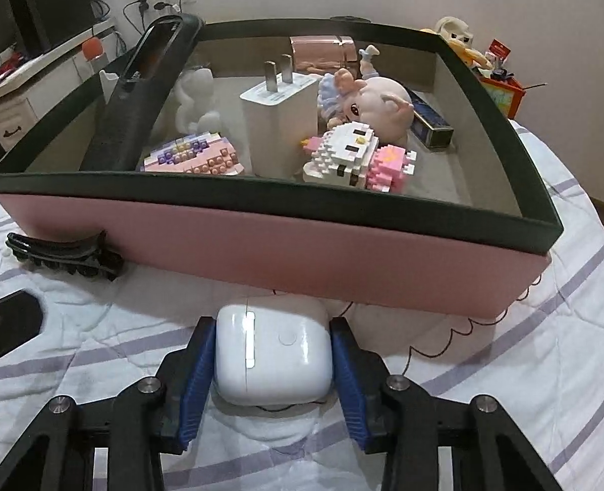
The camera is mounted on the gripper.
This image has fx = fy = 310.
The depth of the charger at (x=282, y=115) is 13.5 centimeters.
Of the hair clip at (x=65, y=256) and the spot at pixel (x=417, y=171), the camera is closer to the hair clip at (x=65, y=256).
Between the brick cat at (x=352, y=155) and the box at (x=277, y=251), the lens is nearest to the box.
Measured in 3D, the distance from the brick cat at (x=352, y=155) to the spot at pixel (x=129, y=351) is 13.2 centimeters.
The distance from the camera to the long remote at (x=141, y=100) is 13.7 centimeters.
